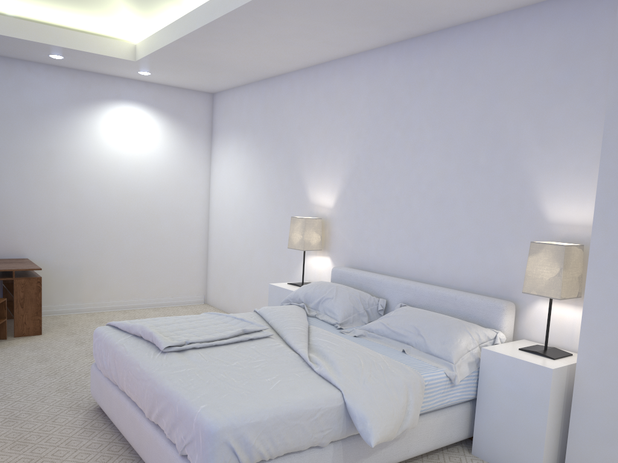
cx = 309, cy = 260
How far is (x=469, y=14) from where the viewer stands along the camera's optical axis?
10.6 feet

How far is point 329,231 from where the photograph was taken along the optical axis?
456 centimetres

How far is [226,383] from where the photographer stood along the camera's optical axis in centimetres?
234

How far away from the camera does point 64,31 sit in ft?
14.8

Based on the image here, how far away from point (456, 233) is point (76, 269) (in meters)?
4.01

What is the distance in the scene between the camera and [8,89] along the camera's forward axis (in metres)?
5.05

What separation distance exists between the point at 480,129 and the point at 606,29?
84 cm

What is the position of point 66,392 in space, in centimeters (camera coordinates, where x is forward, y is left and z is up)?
(348, 158, -86)

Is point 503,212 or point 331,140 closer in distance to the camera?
point 503,212

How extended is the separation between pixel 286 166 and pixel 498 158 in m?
2.29

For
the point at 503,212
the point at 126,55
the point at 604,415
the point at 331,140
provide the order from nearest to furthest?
the point at 604,415 < the point at 503,212 < the point at 331,140 < the point at 126,55

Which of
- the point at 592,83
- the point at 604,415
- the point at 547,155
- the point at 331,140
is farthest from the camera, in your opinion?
the point at 331,140

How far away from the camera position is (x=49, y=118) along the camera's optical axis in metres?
5.28

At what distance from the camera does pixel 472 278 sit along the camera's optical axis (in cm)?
339

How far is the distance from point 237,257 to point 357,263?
1.99 m

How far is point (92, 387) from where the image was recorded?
3215 millimetres

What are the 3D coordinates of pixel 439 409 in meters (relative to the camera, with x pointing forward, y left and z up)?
(2.81, -0.68, -0.78)

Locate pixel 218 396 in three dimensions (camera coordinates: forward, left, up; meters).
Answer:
(2.19, 0.37, -0.56)

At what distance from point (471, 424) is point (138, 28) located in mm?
4302

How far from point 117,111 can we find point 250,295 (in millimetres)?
2392

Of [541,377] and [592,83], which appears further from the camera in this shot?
[592,83]

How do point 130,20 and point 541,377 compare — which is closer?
point 541,377

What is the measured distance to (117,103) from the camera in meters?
5.64
